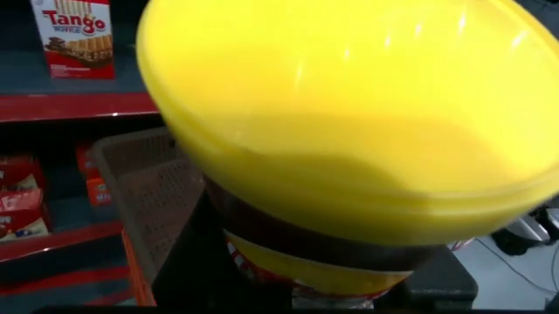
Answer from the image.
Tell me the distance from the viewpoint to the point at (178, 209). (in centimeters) 55.1
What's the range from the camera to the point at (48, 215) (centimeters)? 68.7
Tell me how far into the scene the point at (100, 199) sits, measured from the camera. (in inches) 30.0
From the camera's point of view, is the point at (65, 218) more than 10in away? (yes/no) yes
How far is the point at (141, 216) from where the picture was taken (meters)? 0.516
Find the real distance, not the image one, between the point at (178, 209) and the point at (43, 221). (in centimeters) 36.5
